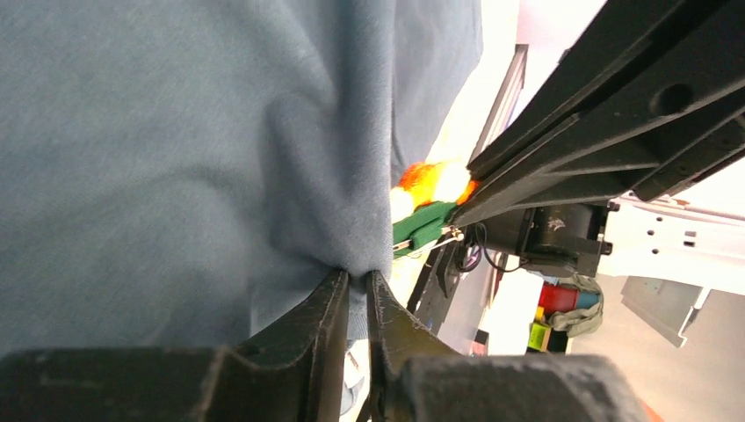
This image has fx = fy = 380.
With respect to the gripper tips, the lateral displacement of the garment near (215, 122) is 1.5 in to the left.
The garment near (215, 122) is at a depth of 4.3 in.
